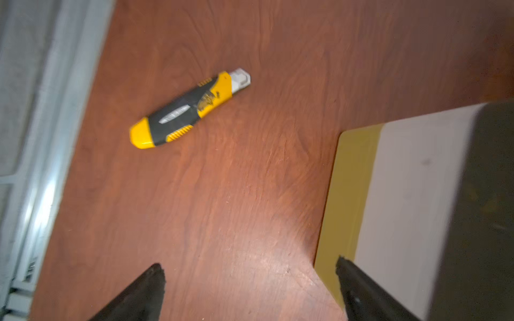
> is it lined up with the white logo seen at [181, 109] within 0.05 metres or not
No
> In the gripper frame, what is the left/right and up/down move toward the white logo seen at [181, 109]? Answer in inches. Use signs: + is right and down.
[-3.4, -1.8]
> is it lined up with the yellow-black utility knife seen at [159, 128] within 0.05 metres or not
No
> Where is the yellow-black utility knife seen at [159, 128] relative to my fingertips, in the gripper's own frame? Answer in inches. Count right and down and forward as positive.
[-4.3, -1.1, 5.8]
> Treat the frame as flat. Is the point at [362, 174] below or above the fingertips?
Above
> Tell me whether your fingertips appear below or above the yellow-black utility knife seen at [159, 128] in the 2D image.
Below
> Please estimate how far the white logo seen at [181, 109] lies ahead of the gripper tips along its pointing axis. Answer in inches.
6.2
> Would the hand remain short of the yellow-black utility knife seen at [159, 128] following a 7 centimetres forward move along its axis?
Yes
